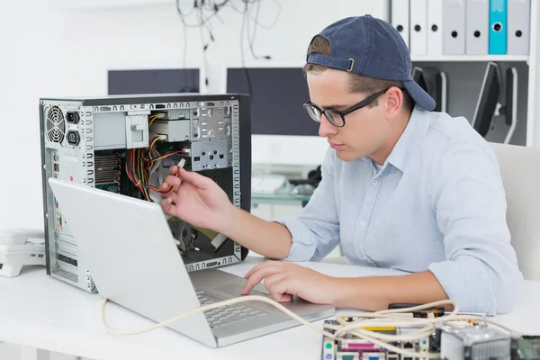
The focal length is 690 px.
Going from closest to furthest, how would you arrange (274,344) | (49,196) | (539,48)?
(274,344) < (49,196) < (539,48)

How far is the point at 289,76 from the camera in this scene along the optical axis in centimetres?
322

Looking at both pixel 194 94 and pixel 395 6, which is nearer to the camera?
pixel 194 94

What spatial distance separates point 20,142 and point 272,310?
3348mm

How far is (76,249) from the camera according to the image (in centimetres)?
138

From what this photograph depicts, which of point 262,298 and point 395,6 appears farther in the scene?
point 395,6

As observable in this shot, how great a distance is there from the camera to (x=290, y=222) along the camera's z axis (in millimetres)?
1661

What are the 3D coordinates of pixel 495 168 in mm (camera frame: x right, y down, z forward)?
(451, -23, 1390)

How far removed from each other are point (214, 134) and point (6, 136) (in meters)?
3.02

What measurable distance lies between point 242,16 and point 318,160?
891 mm

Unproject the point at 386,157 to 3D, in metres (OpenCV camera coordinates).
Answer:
(0.26, -0.05, 1.57)

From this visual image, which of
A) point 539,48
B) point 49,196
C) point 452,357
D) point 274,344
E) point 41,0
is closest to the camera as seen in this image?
point 452,357

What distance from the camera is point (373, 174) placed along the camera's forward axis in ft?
5.21

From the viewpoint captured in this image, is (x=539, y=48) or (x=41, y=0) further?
(x=41, y=0)

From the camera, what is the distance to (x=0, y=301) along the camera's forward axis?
51.4 inches

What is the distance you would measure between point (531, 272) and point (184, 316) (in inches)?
39.1

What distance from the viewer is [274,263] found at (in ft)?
4.23

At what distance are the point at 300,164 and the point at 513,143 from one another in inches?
37.9

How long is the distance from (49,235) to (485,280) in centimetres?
88

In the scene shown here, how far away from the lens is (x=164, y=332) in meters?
1.14

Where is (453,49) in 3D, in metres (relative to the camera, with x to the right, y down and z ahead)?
(0.74, -0.53, 2.79)

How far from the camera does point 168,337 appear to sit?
43.8 inches

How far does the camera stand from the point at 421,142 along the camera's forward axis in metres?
1.49
